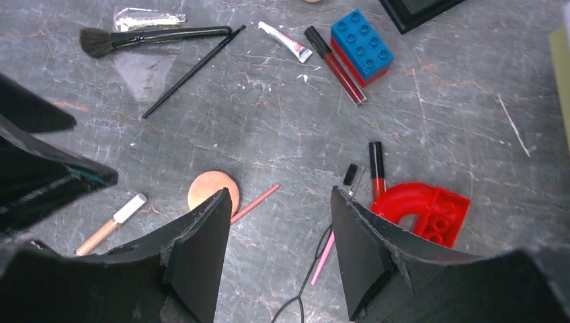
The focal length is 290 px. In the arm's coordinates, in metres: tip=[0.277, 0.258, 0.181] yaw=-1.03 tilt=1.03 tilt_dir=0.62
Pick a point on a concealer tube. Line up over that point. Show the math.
Concealer tube: at (135, 203)
Where the gripper would land: (304, 199)
Error right in the image ≈ -0.195 m
Error up in the image ≈ -0.004 m
Image right, in the arm's axes = (cos(yaw), sin(yaw)) = (cos(-1.03), sin(-1.03)) = (0.515, -0.857)
Image up, in the arm's axes = (-sin(yaw), cos(yaw)) = (0.857, 0.515)
Move = error right * image right + error up * image up = -0.195 * (0.515, -0.857) + (-0.004) * (0.857, 0.515) = (-0.104, 0.165) m
Target = tip + move = (0.277, 0.258) + (-0.104, 0.165) = (0.173, 0.423) m
Distance to move = sqrt((-0.104)^2 + 0.165^2) = 0.195 m
Lined up before moving (within 0.02 m)? 0.195 >= 0.02, so no
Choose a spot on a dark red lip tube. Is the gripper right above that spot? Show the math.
Dark red lip tube: at (353, 90)
Where the gripper would land: (304, 199)
Error right in the image ≈ 0.055 m
Error up in the image ≈ 0.114 m
Image right, in the arm's axes = (cos(yaw), sin(yaw)) = (cos(-1.03), sin(-1.03)) = (0.515, -0.857)
Image up, in the arm's axes = (-sin(yaw), cos(yaw)) = (0.857, 0.515)
Move = error right * image right + error up * image up = 0.055 * (0.515, -0.857) + 0.114 * (0.857, 0.515) = (0.126, 0.012) m
Target = tip + move = (0.277, 0.258) + (0.126, 0.012) = (0.403, 0.270) m
Distance to move = sqrt(0.126^2 + 0.012^2) = 0.127 m
Lined up (within 0.02 m)? 0.127 >= 0.02, so no
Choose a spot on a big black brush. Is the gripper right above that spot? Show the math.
Big black brush: at (99, 40)
Where the gripper would land: (304, 199)
Error right in the image ≈ -0.247 m
Error up in the image ≈ 0.194 m
Image right, in the arm's axes = (cos(yaw), sin(yaw)) = (cos(-1.03), sin(-1.03)) = (0.515, -0.857)
Image up, in the arm's axes = (-sin(yaw), cos(yaw)) = (0.857, 0.515)
Move = error right * image right + error up * image up = -0.247 * (0.515, -0.857) + 0.194 * (0.857, 0.515) = (0.039, 0.312) m
Target = tip + move = (0.277, 0.258) + (0.039, 0.312) = (0.316, 0.570) m
Distance to move = sqrt(0.039^2 + 0.312^2) = 0.314 m
Lined up (within 0.02 m)? 0.314 >= 0.02, so no
